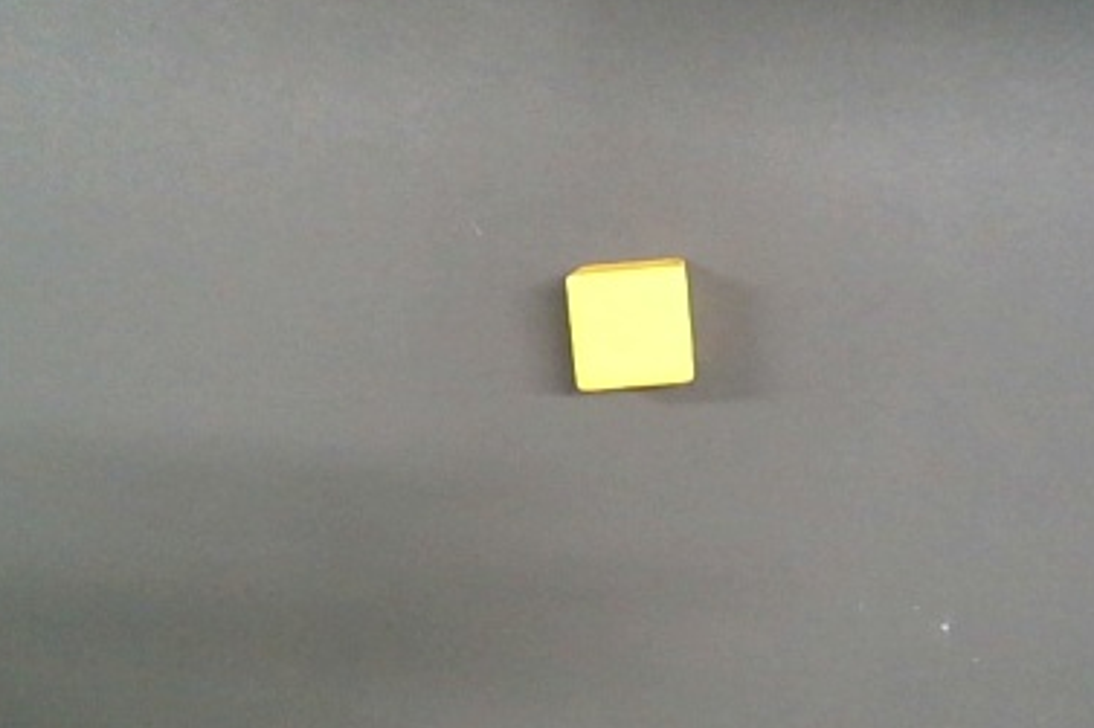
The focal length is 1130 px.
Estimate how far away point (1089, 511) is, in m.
0.525
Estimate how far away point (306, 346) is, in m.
0.530
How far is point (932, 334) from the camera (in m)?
0.516
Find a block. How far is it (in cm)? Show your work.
Pixel: (628, 308)
Endpoints: (625, 261), (636, 386)
Apparent size = sqrt((636 - 625)^2 + (386 - 261)^2) = 125 px
Actual size ≈ 5.2 cm
Depth = focal length * actual size / apparent size = 1130 * 5.2 / 125 = 47.0 cm
